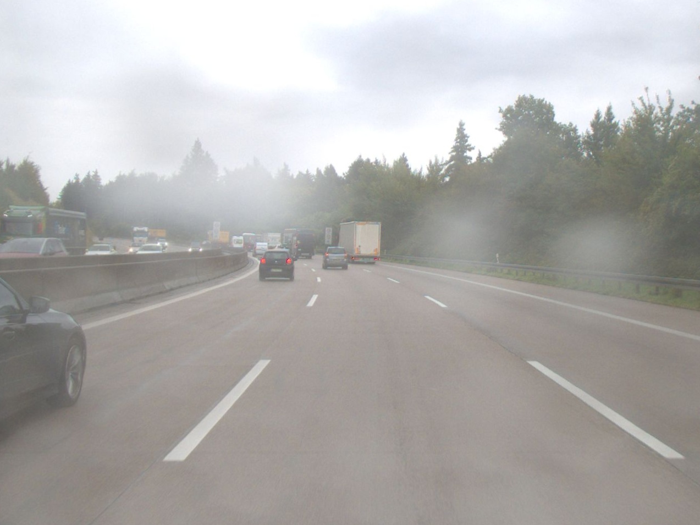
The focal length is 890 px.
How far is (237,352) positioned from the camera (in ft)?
43.7

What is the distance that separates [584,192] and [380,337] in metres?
51.1

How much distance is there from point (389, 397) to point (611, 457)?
3.11 m

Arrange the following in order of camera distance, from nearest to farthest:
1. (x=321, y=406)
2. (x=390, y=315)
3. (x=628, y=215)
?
1. (x=321, y=406)
2. (x=390, y=315)
3. (x=628, y=215)

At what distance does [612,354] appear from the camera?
1305cm

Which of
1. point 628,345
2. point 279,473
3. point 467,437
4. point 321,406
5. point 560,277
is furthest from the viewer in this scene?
point 560,277

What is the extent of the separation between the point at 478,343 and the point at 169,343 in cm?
508

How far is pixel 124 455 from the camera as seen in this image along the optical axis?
6.78 meters

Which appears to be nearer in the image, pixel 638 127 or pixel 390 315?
pixel 390 315

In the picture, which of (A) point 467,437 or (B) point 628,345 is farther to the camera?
(B) point 628,345

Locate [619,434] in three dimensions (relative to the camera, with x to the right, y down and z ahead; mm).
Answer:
(2270, 1381, 7370)

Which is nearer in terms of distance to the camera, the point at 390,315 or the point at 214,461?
the point at 214,461

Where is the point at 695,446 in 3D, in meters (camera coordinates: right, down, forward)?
(2.74, 1.39, 6.91)

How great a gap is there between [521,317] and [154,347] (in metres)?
9.31

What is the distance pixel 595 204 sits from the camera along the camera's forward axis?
61149 millimetres

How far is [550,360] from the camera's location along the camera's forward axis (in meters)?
12.6

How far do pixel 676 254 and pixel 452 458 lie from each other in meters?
35.2

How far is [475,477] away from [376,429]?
1.80 metres

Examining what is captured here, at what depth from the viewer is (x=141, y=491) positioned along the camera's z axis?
5803 mm

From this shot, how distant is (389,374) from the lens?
11042 millimetres

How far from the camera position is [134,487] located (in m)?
5.90

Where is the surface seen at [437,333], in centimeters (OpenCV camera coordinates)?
(162, 126, 1643)

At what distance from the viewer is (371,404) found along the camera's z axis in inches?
355
